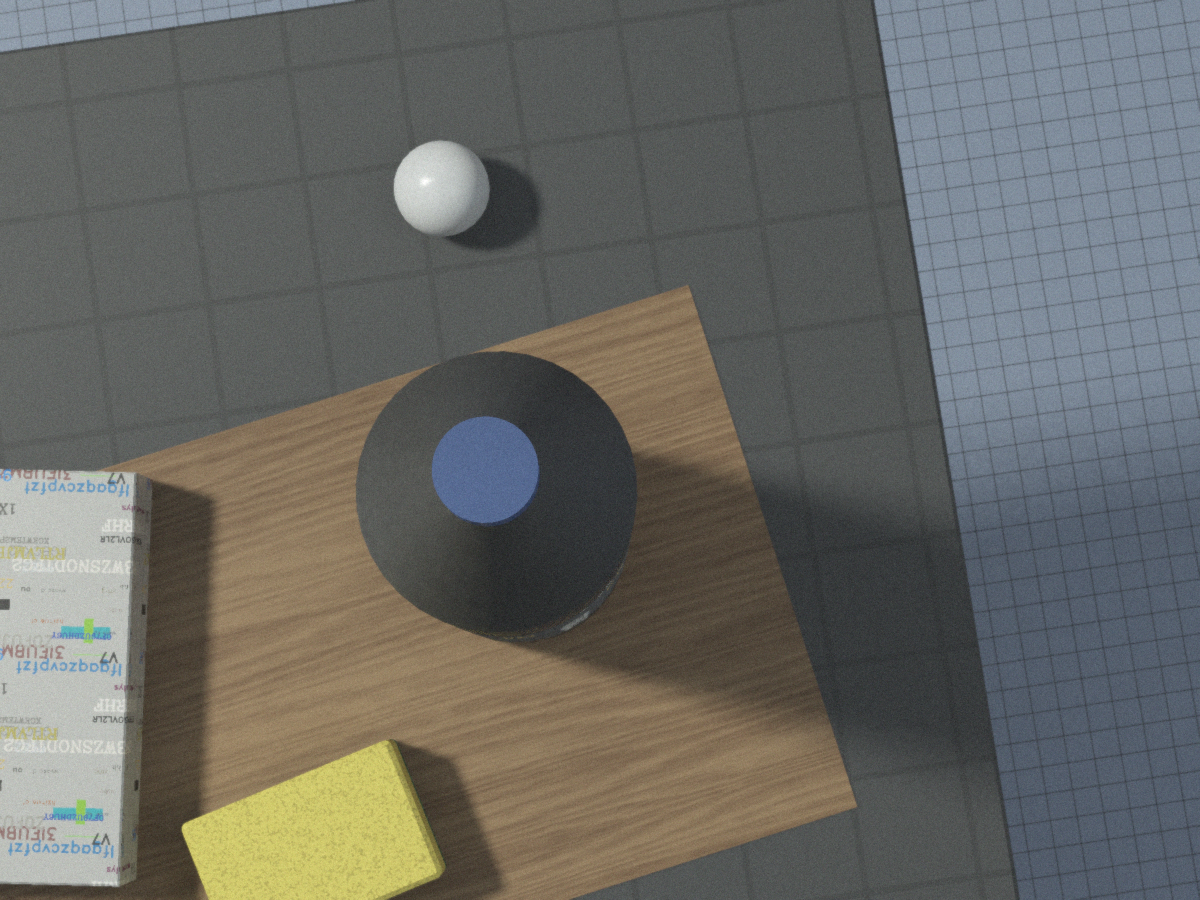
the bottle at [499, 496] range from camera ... 70.2cm
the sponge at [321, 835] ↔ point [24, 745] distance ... 12.0cm
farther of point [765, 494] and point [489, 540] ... Point [765, 494]
